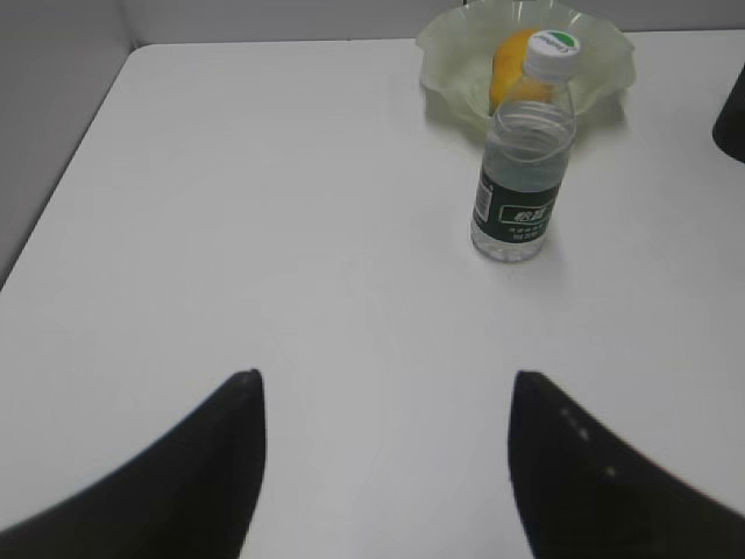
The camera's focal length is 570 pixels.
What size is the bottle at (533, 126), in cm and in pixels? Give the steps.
True span ~ 16.6 cm
Edge pixels: (497, 258), (560, 32)
Span in pixels = sqrt((560 - 497)**2 + (258 - 32)**2) = 235 px
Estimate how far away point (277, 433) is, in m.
0.36
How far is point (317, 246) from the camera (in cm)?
46.5
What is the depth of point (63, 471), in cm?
34.6
